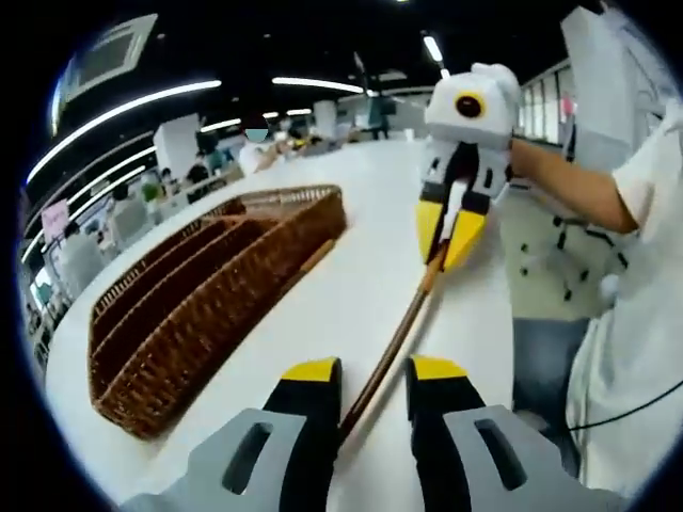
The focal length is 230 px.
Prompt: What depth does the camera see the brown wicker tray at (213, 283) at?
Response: approx. 13.8 centimetres

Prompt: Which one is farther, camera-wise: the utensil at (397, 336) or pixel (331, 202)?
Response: pixel (331, 202)

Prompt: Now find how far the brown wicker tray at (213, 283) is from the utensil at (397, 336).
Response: approx. 13.1 centimetres

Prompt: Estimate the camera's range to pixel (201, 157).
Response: approx. 270.3 centimetres

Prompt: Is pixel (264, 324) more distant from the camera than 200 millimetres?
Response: no

